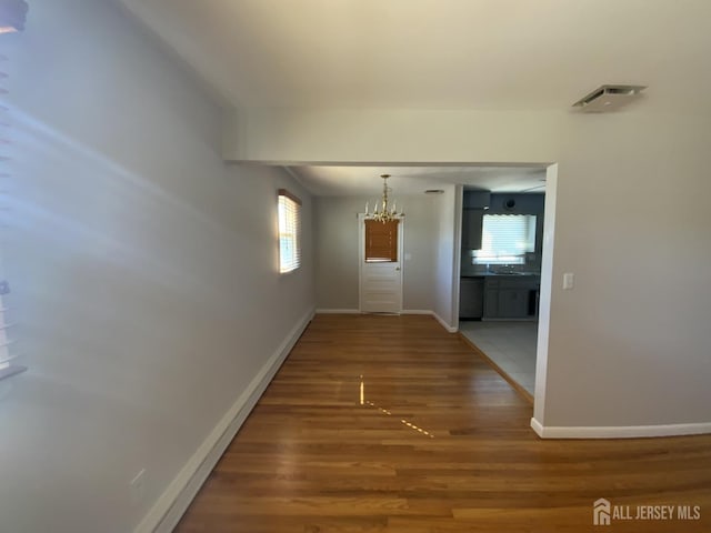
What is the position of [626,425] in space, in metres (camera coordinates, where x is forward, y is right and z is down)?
(2.37, 2.06, 1.22)

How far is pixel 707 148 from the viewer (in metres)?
2.20

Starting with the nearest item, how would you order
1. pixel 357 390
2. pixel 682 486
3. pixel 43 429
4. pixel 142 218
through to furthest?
pixel 43 429, pixel 142 218, pixel 682 486, pixel 357 390

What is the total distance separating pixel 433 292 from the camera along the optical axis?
616cm

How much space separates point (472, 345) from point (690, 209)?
107 inches

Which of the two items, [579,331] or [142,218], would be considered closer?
[142,218]

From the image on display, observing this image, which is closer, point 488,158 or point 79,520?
point 79,520

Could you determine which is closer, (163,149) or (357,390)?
(163,149)

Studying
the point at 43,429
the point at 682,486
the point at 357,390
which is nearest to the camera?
the point at 43,429

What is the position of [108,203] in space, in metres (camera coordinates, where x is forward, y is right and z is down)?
(1.20, -0.96, -0.24)

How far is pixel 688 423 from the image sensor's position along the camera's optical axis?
2387 mm

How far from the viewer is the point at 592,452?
2211mm

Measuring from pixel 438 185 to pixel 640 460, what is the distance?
3.85 meters

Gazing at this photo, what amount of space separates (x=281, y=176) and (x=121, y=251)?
8.34 feet

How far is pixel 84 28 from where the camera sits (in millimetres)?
1094

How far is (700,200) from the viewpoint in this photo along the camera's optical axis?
2.23m

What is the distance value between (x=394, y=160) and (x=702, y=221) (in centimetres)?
229

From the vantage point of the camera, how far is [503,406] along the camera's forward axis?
9.14ft

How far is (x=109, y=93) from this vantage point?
120 centimetres

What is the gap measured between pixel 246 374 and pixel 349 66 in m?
2.38

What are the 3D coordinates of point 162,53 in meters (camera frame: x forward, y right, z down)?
(1.49, -0.93, -1.02)

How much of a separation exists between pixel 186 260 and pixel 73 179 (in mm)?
717

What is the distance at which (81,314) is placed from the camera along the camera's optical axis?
3.61 feet
